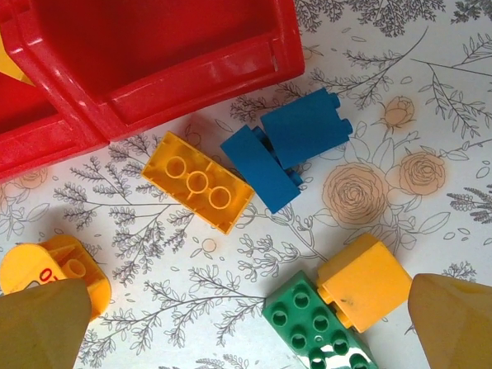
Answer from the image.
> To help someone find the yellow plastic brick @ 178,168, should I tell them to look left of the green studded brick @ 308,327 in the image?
Yes.
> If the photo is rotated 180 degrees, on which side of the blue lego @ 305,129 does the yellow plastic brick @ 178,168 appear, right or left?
Right.
